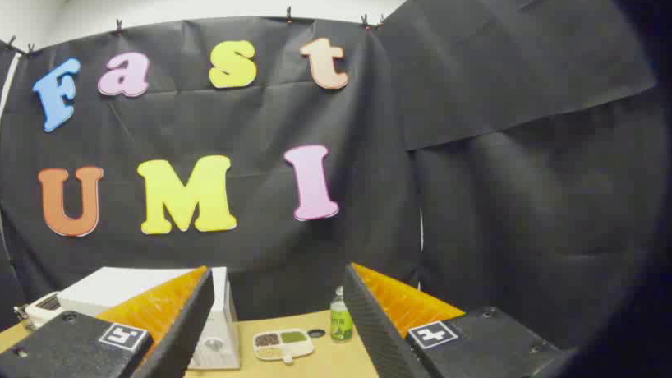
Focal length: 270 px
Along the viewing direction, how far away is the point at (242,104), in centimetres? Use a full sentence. Relative to the camera, the point at (242,104) sits at a depth of 84.3 cm.
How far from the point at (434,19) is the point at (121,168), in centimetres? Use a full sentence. The distance of the point at (121,168) from the point at (434,19) is about 131.7 cm.
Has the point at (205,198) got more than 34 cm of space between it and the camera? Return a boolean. true
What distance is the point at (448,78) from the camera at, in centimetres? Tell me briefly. The scene depth at the point at (448,78) is 79.1 cm.
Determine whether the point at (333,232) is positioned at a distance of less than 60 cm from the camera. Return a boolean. false
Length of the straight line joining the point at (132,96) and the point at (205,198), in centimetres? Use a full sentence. Between the point at (132,96) and the point at (205,198), the distance is 52.2 cm.
